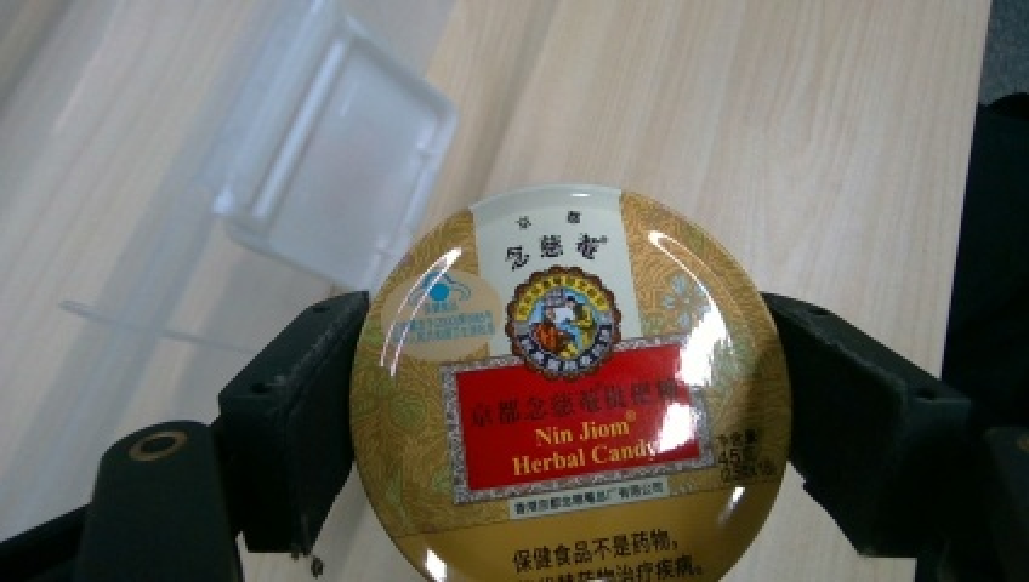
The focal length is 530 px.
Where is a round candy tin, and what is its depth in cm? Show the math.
Pixel: (569, 396)
Opposite edges: (353, 383), (787, 383)
Size in the image = 787 - 353 = 434 px
Real size ≈ 6.6 cm
Depth = focal length * real size / size in the image = 530 * 6.6 / 434 = 8.1 cm
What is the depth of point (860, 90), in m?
0.229
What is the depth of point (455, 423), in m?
0.078
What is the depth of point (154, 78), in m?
0.236
